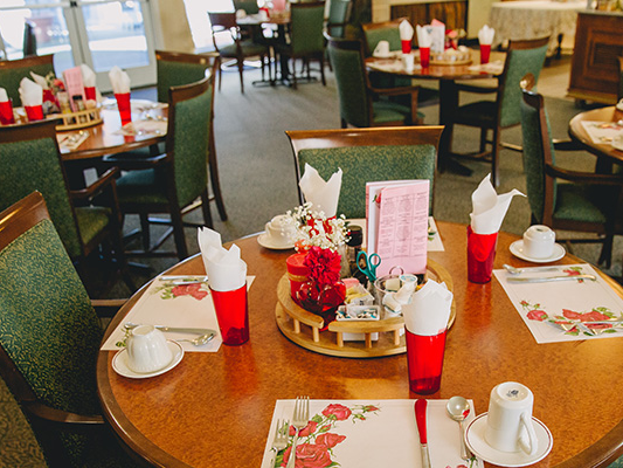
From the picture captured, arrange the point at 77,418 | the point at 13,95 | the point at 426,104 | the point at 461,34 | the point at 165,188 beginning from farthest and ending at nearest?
1. the point at 461,34
2. the point at 426,104
3. the point at 13,95
4. the point at 165,188
5. the point at 77,418

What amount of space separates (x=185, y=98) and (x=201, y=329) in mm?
1527

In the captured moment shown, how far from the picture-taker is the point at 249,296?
1.41 metres

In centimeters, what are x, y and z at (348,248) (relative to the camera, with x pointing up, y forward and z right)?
(-3, 136, 9)

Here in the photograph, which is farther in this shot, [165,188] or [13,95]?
[13,95]

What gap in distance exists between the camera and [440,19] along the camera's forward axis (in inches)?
310

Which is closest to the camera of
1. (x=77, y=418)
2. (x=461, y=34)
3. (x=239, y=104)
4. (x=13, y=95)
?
(x=77, y=418)

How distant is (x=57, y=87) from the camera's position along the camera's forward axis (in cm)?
299

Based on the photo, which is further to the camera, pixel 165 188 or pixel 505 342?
pixel 165 188

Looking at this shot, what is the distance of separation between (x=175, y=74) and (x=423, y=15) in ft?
17.2

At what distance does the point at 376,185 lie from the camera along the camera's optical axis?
1217 millimetres

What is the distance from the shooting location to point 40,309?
4.35ft

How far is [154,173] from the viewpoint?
115 inches

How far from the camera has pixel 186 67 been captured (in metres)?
3.41

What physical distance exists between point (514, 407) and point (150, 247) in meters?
2.66

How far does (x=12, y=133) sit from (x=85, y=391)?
112 centimetres

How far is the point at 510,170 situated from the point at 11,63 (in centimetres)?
319

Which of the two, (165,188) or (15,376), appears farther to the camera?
(165,188)

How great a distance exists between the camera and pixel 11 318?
1222mm

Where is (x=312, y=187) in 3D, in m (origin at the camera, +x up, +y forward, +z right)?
(0.11, 1.44, 0.00)

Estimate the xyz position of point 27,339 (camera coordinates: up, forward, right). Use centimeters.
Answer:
(-21, 124, -57)

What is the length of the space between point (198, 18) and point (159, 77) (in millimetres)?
4879

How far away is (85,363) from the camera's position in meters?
1.42
